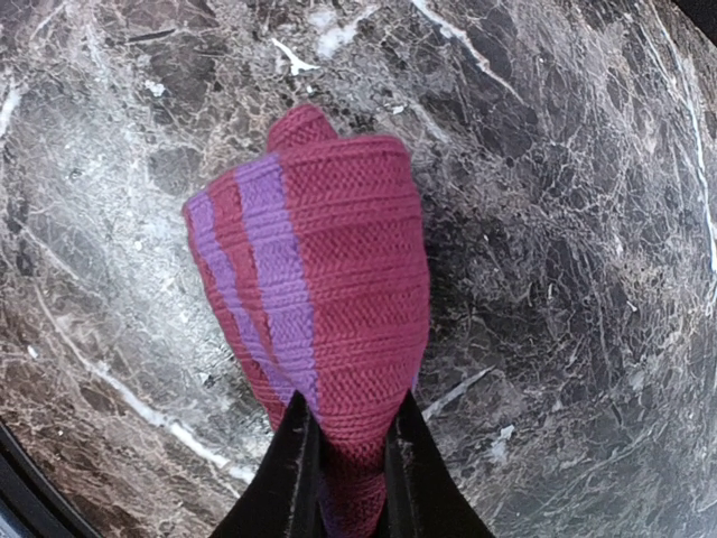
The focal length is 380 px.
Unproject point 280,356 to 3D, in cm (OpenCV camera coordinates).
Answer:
(-1.3, 1.6, 7.1)

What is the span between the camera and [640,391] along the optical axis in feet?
0.470

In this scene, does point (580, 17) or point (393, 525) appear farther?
point (580, 17)

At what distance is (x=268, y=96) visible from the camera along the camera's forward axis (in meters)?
0.109

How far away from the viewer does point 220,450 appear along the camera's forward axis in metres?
0.120

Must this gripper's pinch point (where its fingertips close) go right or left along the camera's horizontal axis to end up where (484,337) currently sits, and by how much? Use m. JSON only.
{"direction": "right", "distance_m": 0.047}

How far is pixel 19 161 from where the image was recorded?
99 millimetres

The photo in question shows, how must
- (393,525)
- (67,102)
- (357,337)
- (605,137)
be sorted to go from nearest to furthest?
(393,525), (357,337), (67,102), (605,137)

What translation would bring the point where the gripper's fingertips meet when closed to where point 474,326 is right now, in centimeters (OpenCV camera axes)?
(4.2, -1.1, 4.5)

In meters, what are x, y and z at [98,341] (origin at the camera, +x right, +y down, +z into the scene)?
(-0.085, 0.024, 0.111)

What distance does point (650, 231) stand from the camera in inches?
5.22

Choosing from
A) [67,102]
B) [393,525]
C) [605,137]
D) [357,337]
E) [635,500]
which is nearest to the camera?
[393,525]

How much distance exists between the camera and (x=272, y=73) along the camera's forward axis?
10.8cm

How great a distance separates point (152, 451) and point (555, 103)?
0.644ft

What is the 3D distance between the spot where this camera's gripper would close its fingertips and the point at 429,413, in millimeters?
59

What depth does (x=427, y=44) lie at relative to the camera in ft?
0.368

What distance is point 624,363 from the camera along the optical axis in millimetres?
139

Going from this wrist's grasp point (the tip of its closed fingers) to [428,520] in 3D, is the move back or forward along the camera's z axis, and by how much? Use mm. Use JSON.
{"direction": "back", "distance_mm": 33}

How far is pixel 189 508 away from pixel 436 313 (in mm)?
121

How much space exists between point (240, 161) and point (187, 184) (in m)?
0.018

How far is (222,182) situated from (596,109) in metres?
0.142

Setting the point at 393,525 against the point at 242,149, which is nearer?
the point at 393,525

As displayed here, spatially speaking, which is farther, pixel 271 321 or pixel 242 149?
pixel 242 149

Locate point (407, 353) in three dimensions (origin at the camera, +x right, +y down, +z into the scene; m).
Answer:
(0.011, 0.016, 0.071)

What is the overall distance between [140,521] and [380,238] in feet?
0.503

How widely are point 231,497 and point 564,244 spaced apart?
0.156 m

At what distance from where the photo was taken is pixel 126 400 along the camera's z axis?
0.114m
